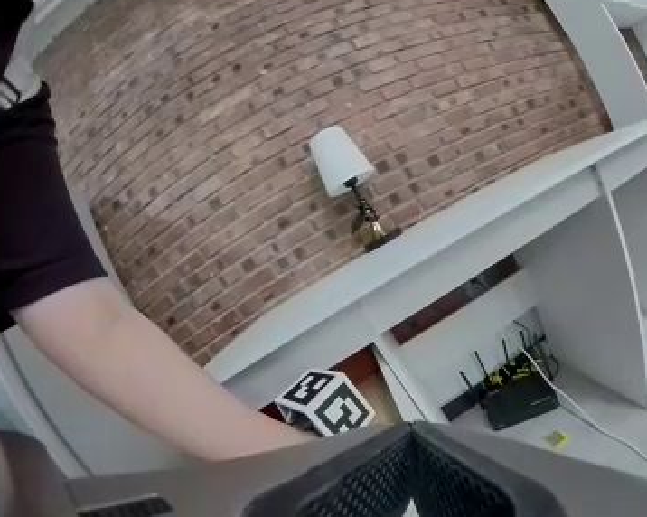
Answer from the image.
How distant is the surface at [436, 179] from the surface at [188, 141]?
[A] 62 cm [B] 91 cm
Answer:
[B]
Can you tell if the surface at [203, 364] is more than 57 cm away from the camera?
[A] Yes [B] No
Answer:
[A]
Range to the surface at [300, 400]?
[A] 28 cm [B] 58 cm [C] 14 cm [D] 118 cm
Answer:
[A]
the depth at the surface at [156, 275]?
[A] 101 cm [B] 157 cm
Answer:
[A]
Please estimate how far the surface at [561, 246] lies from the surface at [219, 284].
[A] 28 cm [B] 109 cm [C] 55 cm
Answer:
[B]
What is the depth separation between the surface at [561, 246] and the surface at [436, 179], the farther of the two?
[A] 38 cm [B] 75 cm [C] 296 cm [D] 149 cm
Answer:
[A]
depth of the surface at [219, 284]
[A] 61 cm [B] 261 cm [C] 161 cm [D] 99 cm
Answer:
[D]
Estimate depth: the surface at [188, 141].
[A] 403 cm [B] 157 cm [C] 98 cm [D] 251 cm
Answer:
[C]
